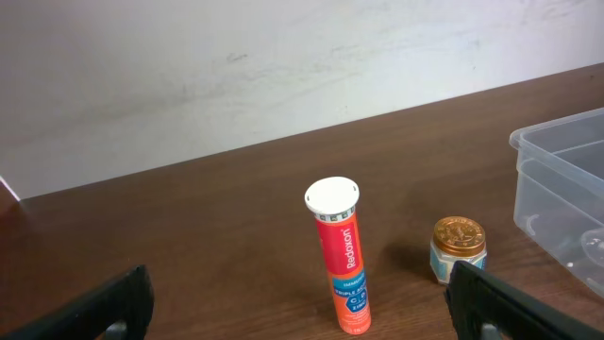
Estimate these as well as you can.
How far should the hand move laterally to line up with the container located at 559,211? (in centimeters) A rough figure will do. 21 cm to the right
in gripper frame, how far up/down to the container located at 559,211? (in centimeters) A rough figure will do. 7 cm down
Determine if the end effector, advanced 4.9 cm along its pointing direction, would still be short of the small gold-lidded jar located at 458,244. Yep
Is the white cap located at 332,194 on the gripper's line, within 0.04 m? Yep
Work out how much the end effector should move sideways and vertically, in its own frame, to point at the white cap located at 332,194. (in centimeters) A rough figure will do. 2 cm to the right; 2 cm down
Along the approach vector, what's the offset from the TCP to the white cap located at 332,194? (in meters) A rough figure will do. 0.09 m
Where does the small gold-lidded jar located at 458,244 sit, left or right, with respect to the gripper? Right
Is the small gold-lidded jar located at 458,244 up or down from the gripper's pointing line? Down
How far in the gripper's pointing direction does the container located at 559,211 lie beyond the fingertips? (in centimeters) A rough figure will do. 14 cm
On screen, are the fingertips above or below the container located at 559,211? Below
